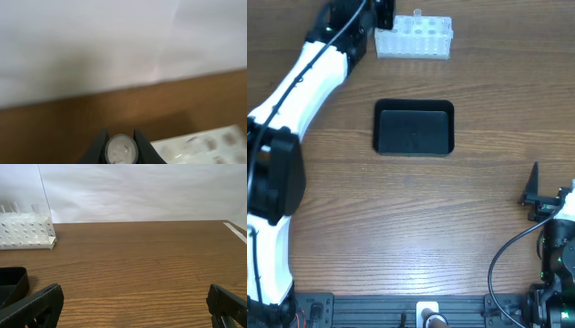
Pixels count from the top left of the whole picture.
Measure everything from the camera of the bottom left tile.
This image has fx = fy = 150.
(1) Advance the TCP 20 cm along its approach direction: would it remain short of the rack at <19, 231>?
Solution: yes
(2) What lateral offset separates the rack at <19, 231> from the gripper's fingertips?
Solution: Roughly 33.1 cm left.
